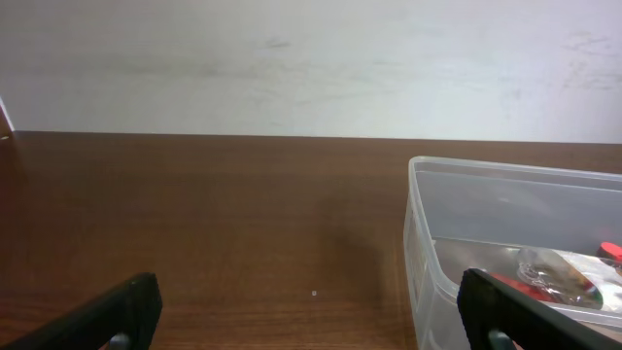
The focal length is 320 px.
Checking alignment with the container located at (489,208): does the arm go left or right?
right

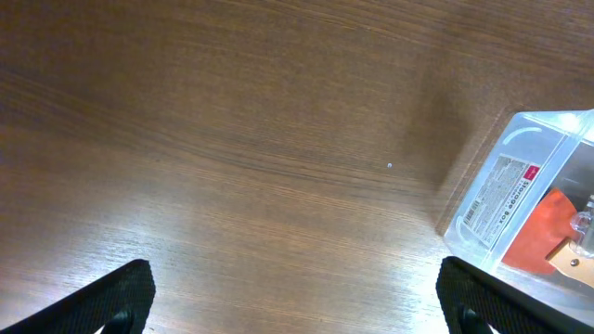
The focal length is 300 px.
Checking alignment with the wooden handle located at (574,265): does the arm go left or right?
right

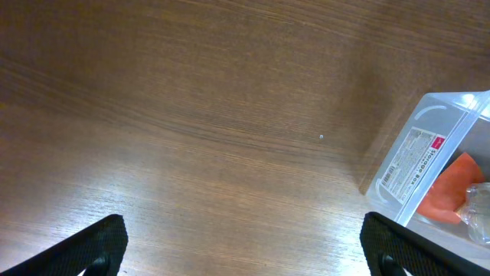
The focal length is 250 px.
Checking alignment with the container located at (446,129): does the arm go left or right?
right

